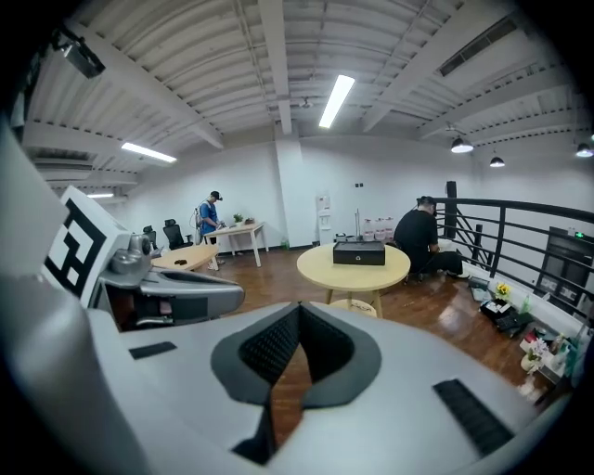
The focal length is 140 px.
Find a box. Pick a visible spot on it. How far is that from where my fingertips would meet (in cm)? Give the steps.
Where the fingertips would meet: pixel (289, 299), depth ≈ 10.7 cm
Box: pixel (359, 253), depth ≈ 59.9 cm
Forward = object depth − fingertip depth = 59.9 − 10.7 = 49.2 cm
Right of the fingertips ≈ 28.5 cm
Down from the fingertips ≈ 3.8 cm
Straight-line distance = √(forward² + right² + down²) = √(49.2² + 28.5² + 3.8²) = 57.0 cm
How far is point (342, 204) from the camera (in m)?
3.192
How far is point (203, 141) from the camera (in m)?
2.745
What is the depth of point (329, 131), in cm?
282.6
